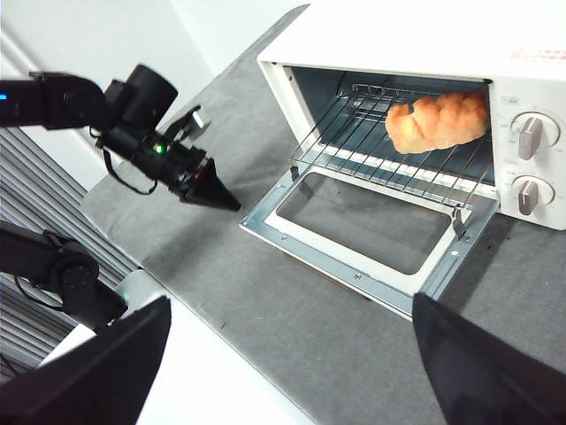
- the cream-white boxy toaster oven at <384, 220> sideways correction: right 12 cm
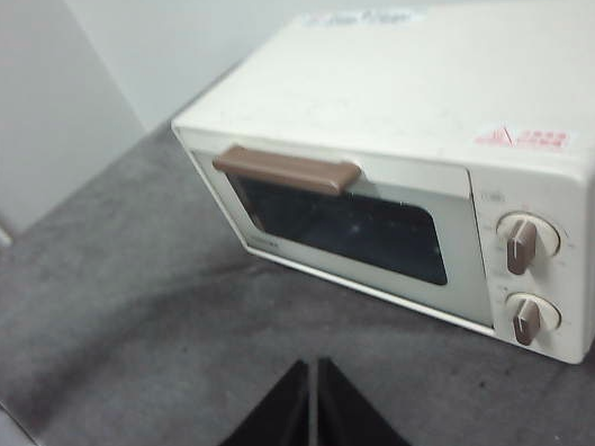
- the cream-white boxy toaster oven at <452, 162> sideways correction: right 8 cm
